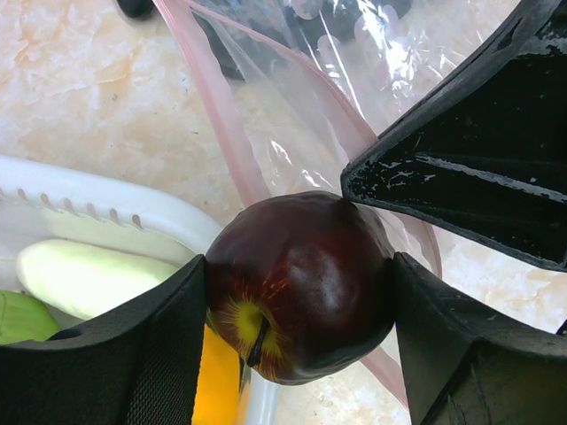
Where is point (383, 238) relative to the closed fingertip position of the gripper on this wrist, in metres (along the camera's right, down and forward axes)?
(0.028, -0.010, -0.011)

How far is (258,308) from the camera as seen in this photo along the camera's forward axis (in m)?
0.122

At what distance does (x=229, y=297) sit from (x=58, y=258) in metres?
0.211

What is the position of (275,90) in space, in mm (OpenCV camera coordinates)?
(-8, -118, 371)

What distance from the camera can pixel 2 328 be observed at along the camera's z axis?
0.251m

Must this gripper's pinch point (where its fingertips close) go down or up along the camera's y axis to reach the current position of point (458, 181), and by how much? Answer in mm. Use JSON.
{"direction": "up", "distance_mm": 29}

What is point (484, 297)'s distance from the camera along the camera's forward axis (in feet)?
1.095

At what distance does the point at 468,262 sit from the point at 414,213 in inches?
9.61

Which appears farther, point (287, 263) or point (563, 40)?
point (287, 263)

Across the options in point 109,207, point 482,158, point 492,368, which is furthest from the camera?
point 109,207

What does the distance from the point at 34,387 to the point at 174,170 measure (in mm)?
314

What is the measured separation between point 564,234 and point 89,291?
27.9 centimetres

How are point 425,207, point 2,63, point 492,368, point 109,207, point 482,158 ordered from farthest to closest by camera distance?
point 2,63
point 109,207
point 425,207
point 482,158
point 492,368

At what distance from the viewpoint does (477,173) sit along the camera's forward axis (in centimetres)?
11.1

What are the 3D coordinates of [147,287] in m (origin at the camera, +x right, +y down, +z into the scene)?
(-0.096, 0.053, 0.276)

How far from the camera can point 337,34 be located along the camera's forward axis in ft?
1.248

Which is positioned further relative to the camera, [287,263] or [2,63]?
[2,63]

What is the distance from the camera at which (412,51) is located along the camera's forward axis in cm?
38.4

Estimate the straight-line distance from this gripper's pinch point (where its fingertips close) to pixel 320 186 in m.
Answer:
0.213

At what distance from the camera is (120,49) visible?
0.378 m

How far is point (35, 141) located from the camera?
0.357 m

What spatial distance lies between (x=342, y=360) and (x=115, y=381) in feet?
0.244

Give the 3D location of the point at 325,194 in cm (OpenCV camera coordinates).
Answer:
(1.6, -0.7, 14.2)

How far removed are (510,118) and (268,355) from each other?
0.333 feet

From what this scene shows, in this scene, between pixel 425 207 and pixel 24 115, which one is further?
pixel 24 115

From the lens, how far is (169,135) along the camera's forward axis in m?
0.360

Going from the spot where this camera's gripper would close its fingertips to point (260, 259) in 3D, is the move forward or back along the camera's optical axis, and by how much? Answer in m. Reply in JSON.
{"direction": "back", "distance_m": 0.027}
